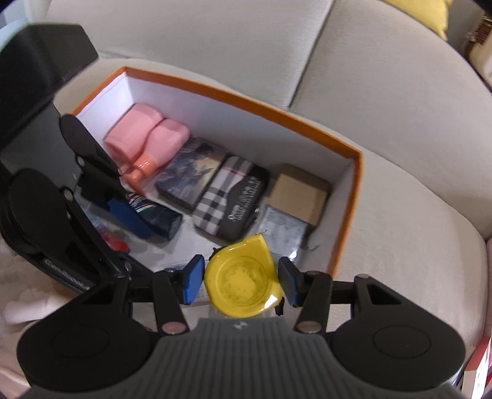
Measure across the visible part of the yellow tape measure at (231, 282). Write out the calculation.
Physical size ≈ 4.0 cm
Edges: (207, 292), (275, 267)
Size in the image = √((275 - 207)² + (292 - 267)²) = 72 px
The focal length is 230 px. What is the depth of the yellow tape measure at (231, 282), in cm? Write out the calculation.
Depth = focal length × physical size / size in the image = 230 × 4.0 / 72 = 12.8 cm
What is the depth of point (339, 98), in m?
0.374
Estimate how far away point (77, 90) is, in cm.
38.0
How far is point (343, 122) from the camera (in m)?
0.402
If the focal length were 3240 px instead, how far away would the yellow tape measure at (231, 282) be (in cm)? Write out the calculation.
Depth = focal length × physical size / size in the image = 3240 × 4.0 / 72 = 180.0 cm
